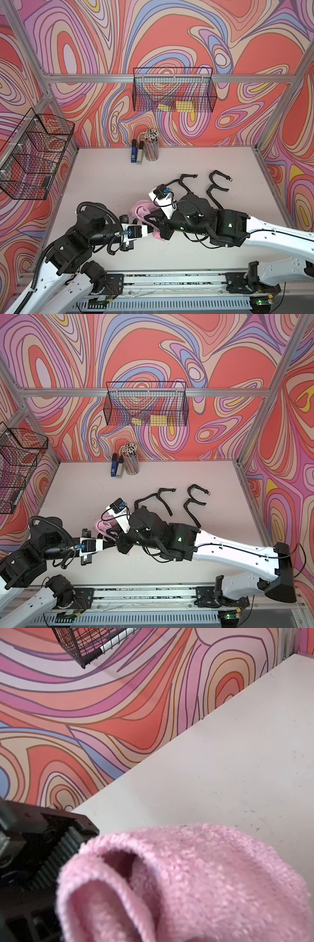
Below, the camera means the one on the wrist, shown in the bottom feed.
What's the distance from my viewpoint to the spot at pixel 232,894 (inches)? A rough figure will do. 3in.
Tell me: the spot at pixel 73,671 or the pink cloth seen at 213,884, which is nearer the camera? The pink cloth seen at 213,884.
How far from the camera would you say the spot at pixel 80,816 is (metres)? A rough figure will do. 0.15m.
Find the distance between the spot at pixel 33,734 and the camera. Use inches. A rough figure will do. 22in.
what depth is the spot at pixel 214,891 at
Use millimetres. 81mm.
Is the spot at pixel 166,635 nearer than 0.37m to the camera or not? Nope.
